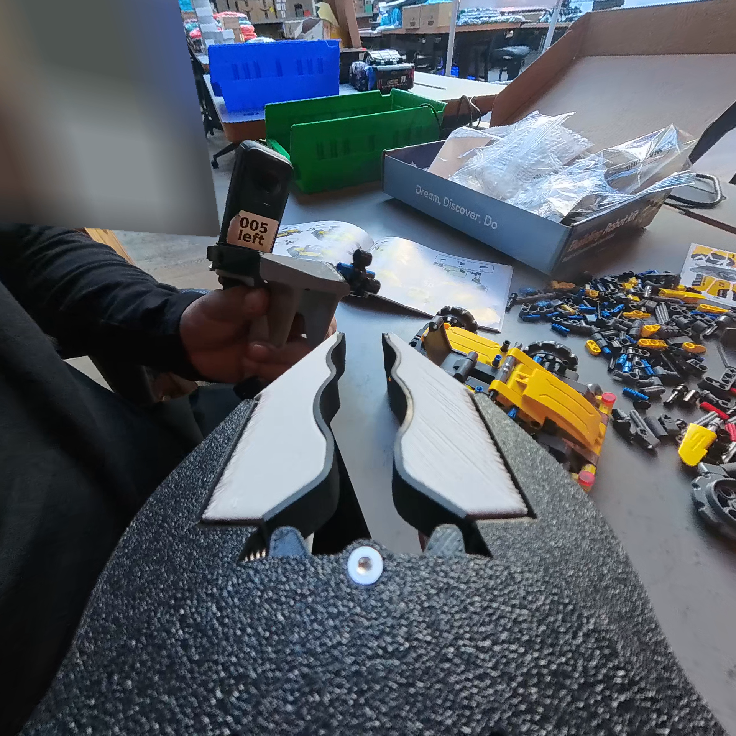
Input: How far off is the open instruction booklet near [418, 271] from whoever took this picture in centimeters? Reply in plain English.
Output: The depth is 36.9 cm.
Input: How far from the open instruction booklet near [418, 271] is the grey table near [637, 538] in centimeters? Reply in plain English.
Output: approx 30.2 cm
Input: Work out how far point [216, 684] is from the camera's viewpoint. Measure in centimeters. Reply in plain English.
Output: 4.0 cm, roughly.
Input: Using depth, how far is point [204, 323] from point [733, 431] in centimeters? Reply in plain English.
Output: Around 39.6 cm.
Input: Which has the larger distance to the camera, point [637, 364] or the grey table near [637, 538]? Reply in plain English.
Output: It would be point [637, 364].
Input: Please tell me the depth of point [505, 524] as seen from the camera. Measure in centimeters. Reply in plain English.
Output: Somewhere near 6.2 cm.
Input: What is the depth value of point [733, 431] in centimeters? Reply in plain English.
Output: Point [733, 431] sits about 21.9 cm away.
Input: Please report the distance between the lens and point [121, 344]. Measure in centimeters. Reply in plain English.
Output: Close to 26.8 cm.
